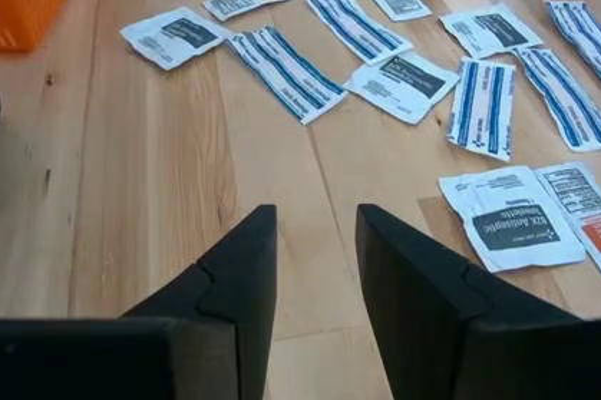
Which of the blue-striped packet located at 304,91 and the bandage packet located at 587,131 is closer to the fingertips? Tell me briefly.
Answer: The nearer one: the blue-striped packet.
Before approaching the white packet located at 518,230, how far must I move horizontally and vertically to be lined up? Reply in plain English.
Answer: 10.6cm to the right and 5.8cm down to line up with the white packet located at 518,230.
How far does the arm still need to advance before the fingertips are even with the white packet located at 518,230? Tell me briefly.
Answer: 10.0cm along the approach axis.
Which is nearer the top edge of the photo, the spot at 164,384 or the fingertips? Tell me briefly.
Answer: The fingertips are closer to the top edge than the spot at 164,384.
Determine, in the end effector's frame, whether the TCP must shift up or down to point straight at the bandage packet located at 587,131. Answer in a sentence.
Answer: For pointing at the bandage packet located at 587,131, the required vertical shift in gripper coordinates is down.
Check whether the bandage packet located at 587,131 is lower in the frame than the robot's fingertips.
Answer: No.
